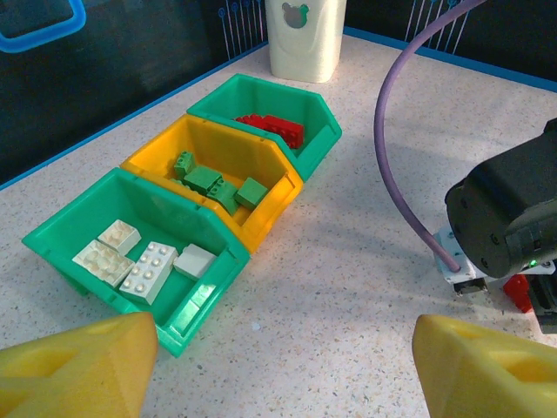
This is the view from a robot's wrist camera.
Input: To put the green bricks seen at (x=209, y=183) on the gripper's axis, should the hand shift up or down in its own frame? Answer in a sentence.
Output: In gripper coordinates, pointing straight at the green bricks seen at (x=209, y=183) requires the gripper to move down.
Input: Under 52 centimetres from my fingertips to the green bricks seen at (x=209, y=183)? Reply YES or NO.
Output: YES
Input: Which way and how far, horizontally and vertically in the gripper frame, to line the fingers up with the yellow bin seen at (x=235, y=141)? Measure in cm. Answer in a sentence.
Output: In gripper coordinates, pointing the fingers straight at the yellow bin seen at (x=235, y=141) calls for a shift of 6.1 centimetres to the left and 4.4 centimetres down.
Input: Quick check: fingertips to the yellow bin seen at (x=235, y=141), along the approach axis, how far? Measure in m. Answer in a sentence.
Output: The yellow bin seen at (x=235, y=141) lies ahead of the gripper tips, along the gripper axis, by 0.342 metres.
